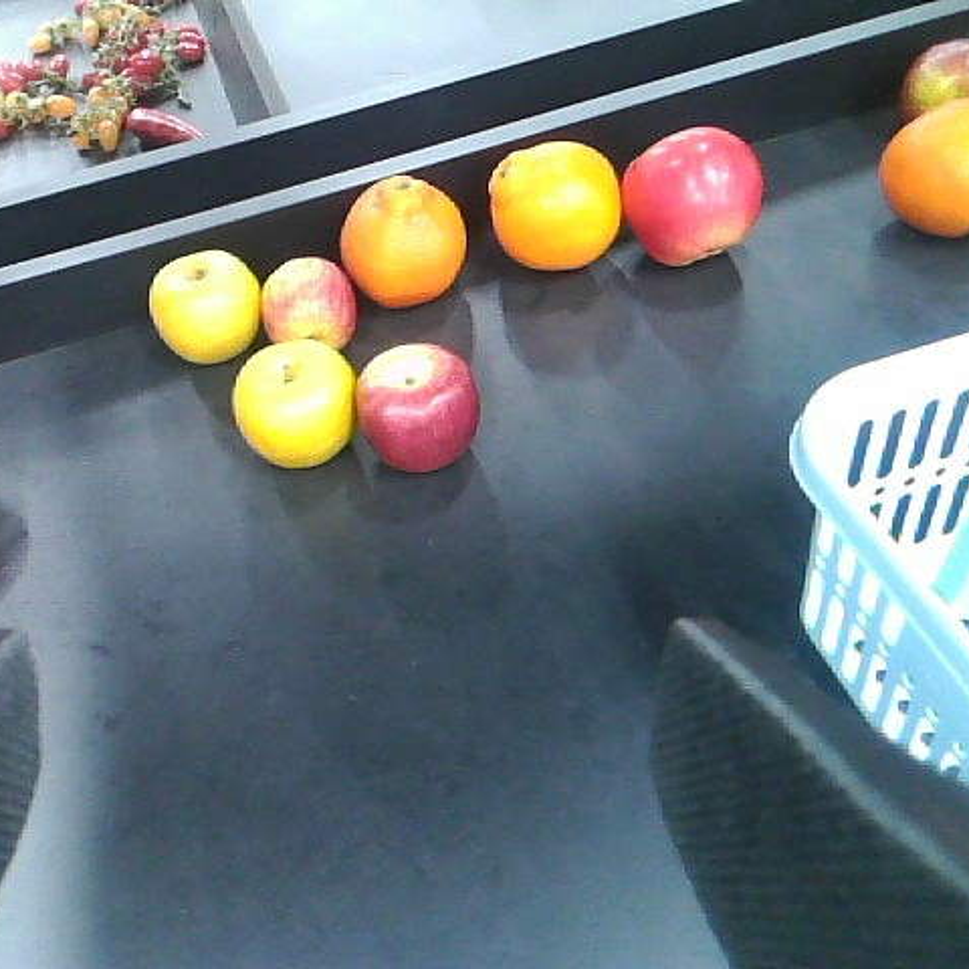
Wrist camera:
How far the fingers are from the basket? Give it in inches.
17.2 inches from the fingertips.
